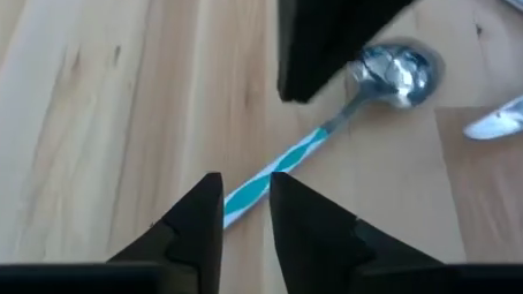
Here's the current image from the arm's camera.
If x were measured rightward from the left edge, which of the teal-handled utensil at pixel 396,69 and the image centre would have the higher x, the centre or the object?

The object.

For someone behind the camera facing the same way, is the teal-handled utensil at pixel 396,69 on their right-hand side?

Yes.

